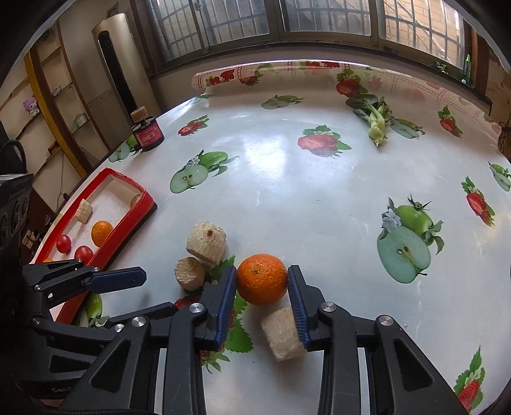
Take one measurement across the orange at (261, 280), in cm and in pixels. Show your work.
Physical size ≈ 3.4 cm
Opposite edges: (260, 253), (263, 304)
Size in the image = sqrt((263 - 260)^2 + (304 - 253)^2) = 51 px
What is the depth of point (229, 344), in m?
0.123
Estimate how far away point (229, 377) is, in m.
0.107
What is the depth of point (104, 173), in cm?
28.8
